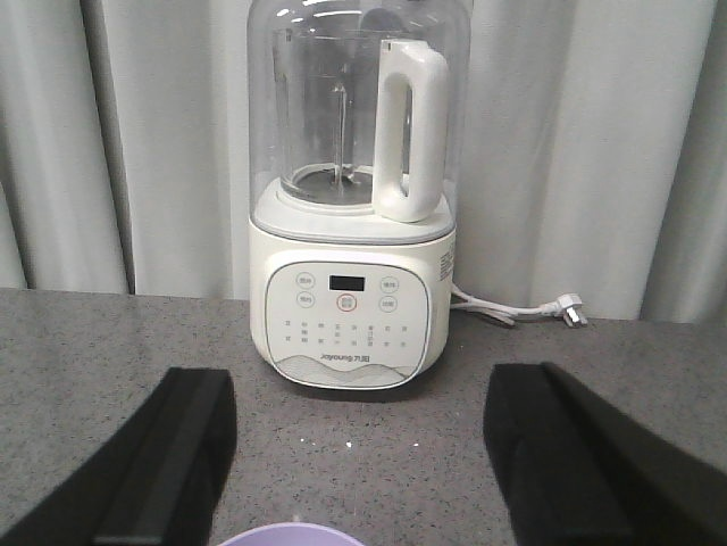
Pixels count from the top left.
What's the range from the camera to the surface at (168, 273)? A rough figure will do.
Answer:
~71 cm.
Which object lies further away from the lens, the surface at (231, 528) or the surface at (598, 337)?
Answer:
The surface at (598, 337).
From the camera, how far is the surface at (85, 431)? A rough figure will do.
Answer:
~50 cm.
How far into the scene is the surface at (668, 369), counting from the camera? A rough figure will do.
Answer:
~61 cm.
